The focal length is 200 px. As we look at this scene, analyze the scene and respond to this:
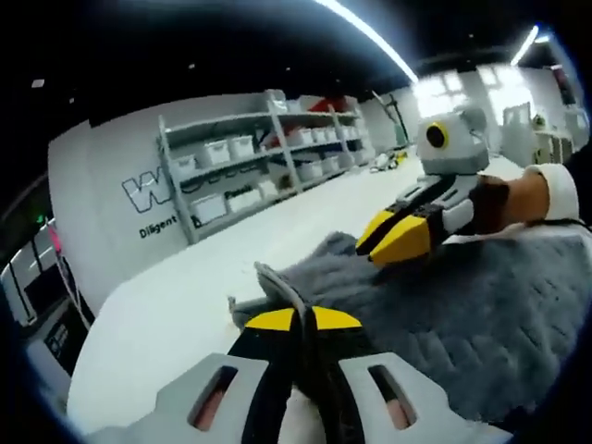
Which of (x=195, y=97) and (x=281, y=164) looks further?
(x=281, y=164)

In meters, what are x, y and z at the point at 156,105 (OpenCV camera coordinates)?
(-1.969, -1.598, 1.805)

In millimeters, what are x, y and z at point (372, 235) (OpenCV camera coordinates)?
(69, 13, 176)

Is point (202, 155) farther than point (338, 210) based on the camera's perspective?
Yes

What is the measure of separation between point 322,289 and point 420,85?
21.046 feet

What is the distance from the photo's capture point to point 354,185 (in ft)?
3.016

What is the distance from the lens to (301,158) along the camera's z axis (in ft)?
11.993

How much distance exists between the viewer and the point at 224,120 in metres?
1.991

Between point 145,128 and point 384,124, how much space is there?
5626 millimetres

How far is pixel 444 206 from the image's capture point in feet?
0.429

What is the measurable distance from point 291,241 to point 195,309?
0.809 feet

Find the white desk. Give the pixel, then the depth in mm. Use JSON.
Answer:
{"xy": [176, 314], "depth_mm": 252}

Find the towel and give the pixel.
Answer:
(463, 314)

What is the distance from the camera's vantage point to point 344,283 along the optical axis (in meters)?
0.190

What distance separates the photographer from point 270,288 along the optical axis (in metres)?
0.146

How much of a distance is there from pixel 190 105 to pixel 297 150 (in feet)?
6.584

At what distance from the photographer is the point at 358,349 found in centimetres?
7.1

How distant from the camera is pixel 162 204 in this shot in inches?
76.79

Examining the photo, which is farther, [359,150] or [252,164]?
[359,150]
